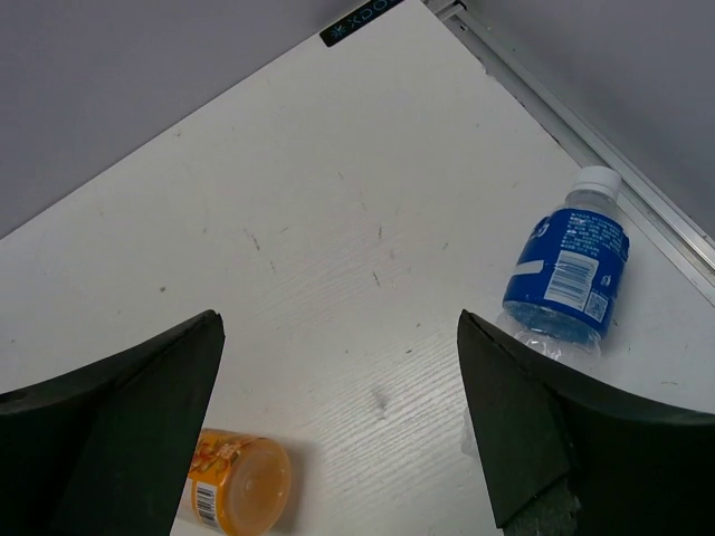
range to the spot at <274, 99> (cm): 49.8
range to the spot at <92, 133> (cm): 51.2
camera-nearest of the spot at <435, 305> and the spot at <388, 195>: spot at <435, 305>
shallower of the spot at <413, 133> and the spot at <531, 286>: spot at <531, 286>
